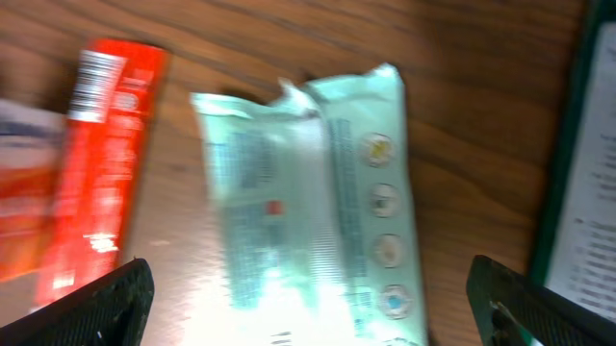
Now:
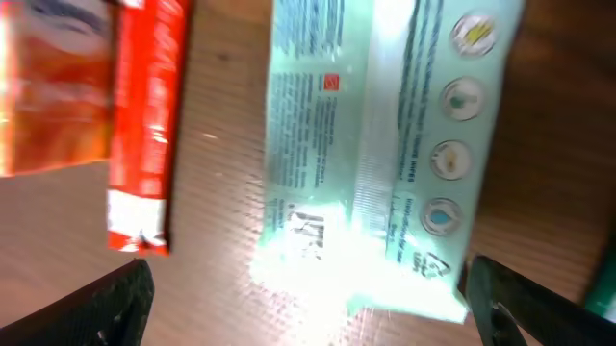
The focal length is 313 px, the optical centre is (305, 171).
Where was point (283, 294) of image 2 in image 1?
out of view
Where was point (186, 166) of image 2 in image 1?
hidden
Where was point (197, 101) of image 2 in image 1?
[148, 208]
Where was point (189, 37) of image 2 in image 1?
[143, 149]
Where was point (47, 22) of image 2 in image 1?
out of view
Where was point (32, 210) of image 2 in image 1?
out of view
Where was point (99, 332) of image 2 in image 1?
on the gripper
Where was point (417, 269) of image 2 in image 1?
out of view
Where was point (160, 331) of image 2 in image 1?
out of view
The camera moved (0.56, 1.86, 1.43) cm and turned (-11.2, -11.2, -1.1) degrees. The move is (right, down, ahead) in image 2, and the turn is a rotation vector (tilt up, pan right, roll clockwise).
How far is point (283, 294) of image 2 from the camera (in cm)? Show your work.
In image 1: out of view, so can't triangulate
Depth ≈ 14.5 cm
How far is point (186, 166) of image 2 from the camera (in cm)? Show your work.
In image 1: hidden, so can't triangulate
Depth ≈ 14.8 cm
